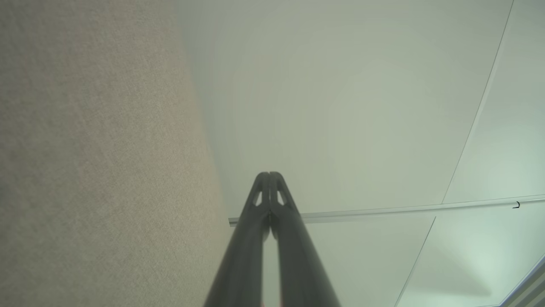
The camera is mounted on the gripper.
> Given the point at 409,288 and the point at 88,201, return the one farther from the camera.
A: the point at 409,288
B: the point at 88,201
A
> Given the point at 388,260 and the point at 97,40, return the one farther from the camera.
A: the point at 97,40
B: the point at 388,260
B
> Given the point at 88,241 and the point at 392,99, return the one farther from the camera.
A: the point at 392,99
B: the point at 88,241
A
